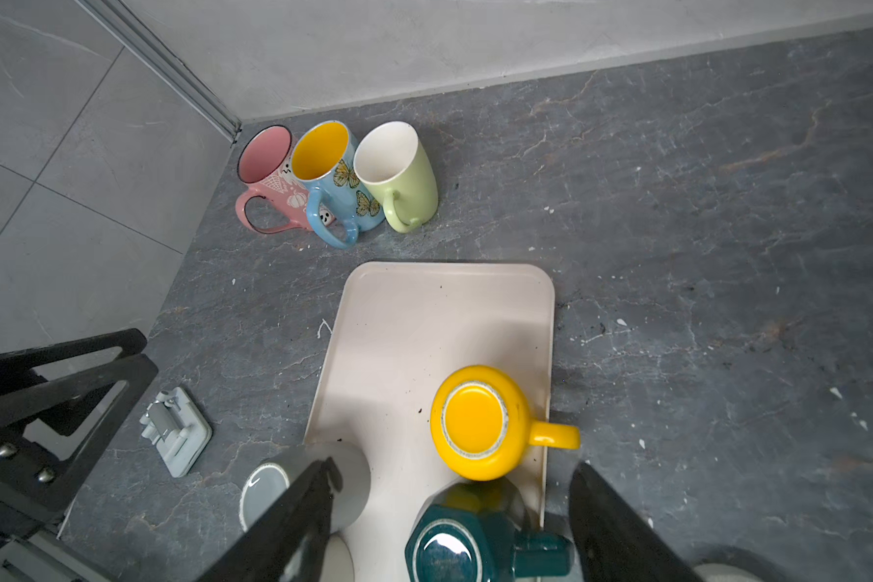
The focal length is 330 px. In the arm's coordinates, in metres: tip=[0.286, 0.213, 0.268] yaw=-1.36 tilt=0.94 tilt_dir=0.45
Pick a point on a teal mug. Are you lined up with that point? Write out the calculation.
Teal mug: pixel (459, 539)
Going straight down, the gripper lands at: (517, 460)
Error right in the picture ≈ -0.036 m
Error up in the picture ≈ -0.041 m
Picture right, in the arm's axes = (cos(yaw), sin(yaw)) = (cos(-1.36), sin(-1.36)) = (0.209, -0.978)
Picture up, in the arm's axes = (-sin(yaw), cos(yaw)) = (0.978, 0.209)
Move = error right × picture right + error up × picture up = -0.036 × (0.209, -0.978) + (-0.041) × (0.978, 0.209) = (-0.048, 0.027) m
New position = tip + move = (0.286, 0.213) + (-0.048, 0.027) = (0.238, 0.240) m
Distance to move = √((-0.048)² + 0.027²) = 0.055 m
Lined up (within 0.02 m)? 0.055 ≥ 0.02, so no
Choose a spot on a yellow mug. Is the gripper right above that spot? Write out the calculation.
Yellow mug: pixel (476, 421)
Going straight down, the gripper lands at: (517, 460)
Error right in the picture ≈ -0.027 m
Error up in the picture ≈ 0.025 m
Picture right, in the arm's axes = (cos(yaw), sin(yaw)) = (cos(-1.36), sin(-1.36)) = (0.209, -0.978)
Picture up, in the arm's axes = (-sin(yaw), cos(yaw)) = (0.978, 0.209)
Move = error right × picture right + error up × picture up = -0.027 × (0.209, -0.978) + 0.025 × (0.978, 0.209) = (0.019, 0.032) m
New position = tip + move = (0.286, 0.213) + (0.019, 0.032) = (0.305, 0.245) m
Distance to move = √(0.019² + 0.032²) = 0.037 m
Lined up (within 0.02 m)? 0.037 ≥ 0.02, so no
